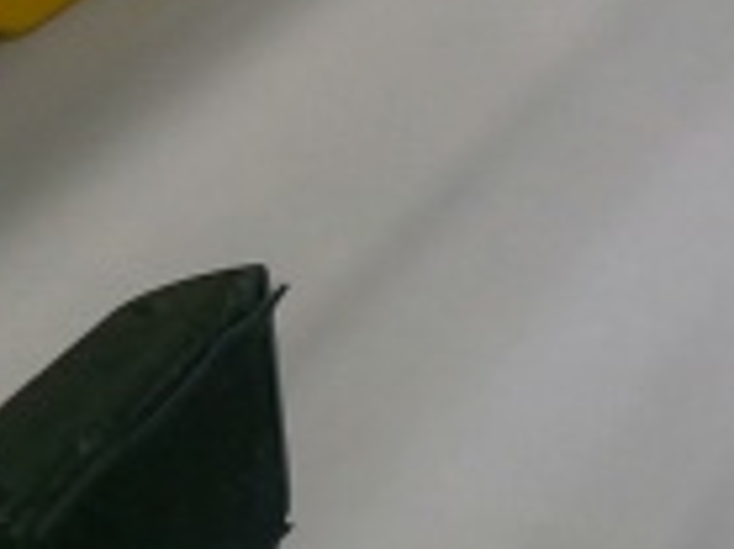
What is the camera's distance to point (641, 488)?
18.4cm

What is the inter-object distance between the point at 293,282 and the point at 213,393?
136mm

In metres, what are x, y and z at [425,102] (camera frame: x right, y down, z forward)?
(0.013, -0.037, 0.248)

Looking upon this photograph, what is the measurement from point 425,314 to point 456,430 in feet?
0.084

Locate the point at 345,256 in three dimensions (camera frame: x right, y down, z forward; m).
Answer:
(-0.003, -0.004, 0.225)

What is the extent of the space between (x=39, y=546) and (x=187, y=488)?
0.054 feet

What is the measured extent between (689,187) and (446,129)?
5.3 centimetres

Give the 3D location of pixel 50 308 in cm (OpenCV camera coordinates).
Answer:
(-5.6, 0.6, 22.9)

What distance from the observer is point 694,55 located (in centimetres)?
24.3

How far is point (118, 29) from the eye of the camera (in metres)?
0.277

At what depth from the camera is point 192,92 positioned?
260mm

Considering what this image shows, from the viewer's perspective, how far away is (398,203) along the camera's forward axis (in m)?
0.231

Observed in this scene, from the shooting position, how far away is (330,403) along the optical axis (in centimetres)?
20.5

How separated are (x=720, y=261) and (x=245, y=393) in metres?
0.138

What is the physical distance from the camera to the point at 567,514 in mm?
183

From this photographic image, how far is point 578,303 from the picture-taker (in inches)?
8.21

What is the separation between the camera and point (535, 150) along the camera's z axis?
0.234 m

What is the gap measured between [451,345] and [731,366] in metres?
0.050

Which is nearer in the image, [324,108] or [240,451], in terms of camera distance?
[240,451]
